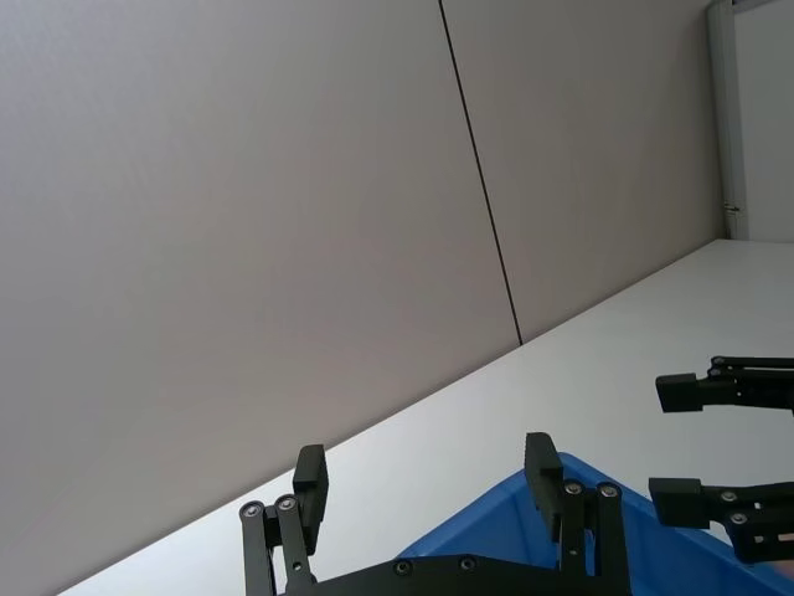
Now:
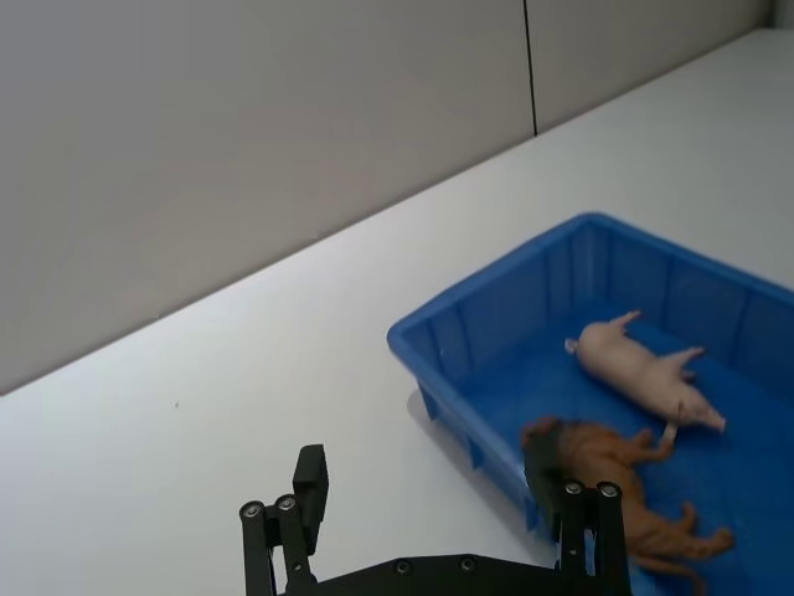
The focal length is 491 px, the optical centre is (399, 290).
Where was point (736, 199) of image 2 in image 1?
[713, 418]
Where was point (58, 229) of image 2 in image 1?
[47, 462]
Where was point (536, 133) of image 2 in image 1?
[521, 342]
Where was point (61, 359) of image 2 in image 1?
out of view
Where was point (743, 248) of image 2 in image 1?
[726, 479]
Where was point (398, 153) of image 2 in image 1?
[385, 370]
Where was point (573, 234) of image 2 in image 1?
hidden
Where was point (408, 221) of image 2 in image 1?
[394, 439]
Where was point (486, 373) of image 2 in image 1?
out of view
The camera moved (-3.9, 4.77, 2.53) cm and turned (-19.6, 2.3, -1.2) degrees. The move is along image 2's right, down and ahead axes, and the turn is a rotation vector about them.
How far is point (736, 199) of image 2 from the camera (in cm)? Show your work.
In image 1: (713, 418)
Lens distortion: small
Without the rotation = (713, 418) rotated by (19.6, -2.3, 1.2) degrees = (676, 252)
Parallax in x = 676 − 736 = -60 px
Pixels from centre = 676 − 399 = 277 px
Depth = (focal length × move right − pixels from centre × move ahead) / parallax = (491 × (-3.9) − 277 × 2.53) / (-60) = (-1914.9 − 700.81) / (-60) = -2615.71 / (-60) = 43.6 cm
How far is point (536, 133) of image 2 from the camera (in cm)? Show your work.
In image 1: (521, 342)
Lens distortion: small
Without the rotation = (521, 342) rotated by (19.6, -2.3, 1.2) degrees = (503, 174)
Parallax in y = 174 − 133 = 41 px
Pixels from centre = 174 − 290 = -116 px
Depth = (focal length × move down − pixels from centre × move ahead) / parallax = (491 × 4.77 − (-116) × 2.53) / 41 = (2342.07 − (-293.48)) / 41 = 2635.55 / 41 = 64.3 cm
